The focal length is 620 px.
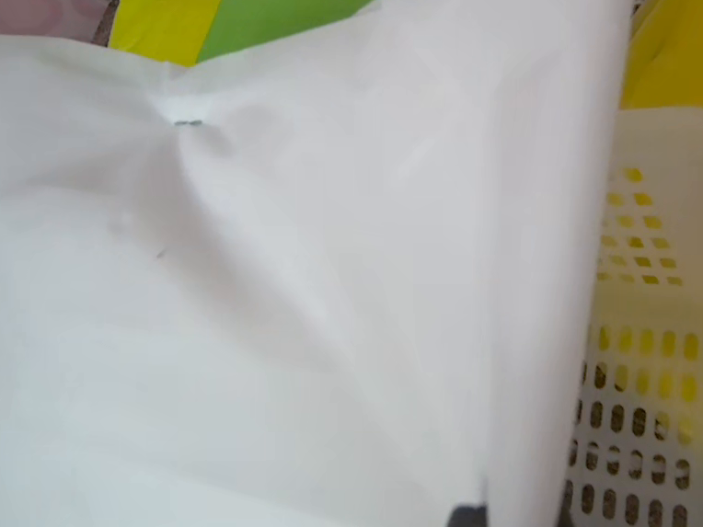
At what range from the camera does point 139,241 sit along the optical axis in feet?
0.538

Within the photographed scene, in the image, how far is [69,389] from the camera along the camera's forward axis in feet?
0.573

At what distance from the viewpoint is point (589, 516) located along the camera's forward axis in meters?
0.259

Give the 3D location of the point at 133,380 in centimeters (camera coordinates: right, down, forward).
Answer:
(-4.7, 2.4, 16.3)

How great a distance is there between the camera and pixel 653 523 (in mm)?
250

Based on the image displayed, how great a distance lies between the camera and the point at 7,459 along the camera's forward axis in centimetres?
18.9

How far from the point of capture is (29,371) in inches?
7.18

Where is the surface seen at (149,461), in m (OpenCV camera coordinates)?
(-0.043, 0.040, 0.160)

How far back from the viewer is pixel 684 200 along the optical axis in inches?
7.58

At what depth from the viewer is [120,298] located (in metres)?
0.165

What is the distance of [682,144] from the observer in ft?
0.576

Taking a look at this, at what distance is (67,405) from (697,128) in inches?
7.26

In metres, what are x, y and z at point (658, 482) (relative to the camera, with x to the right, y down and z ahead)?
(0.131, 0.087, 0.252)

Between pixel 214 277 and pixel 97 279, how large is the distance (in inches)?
1.28
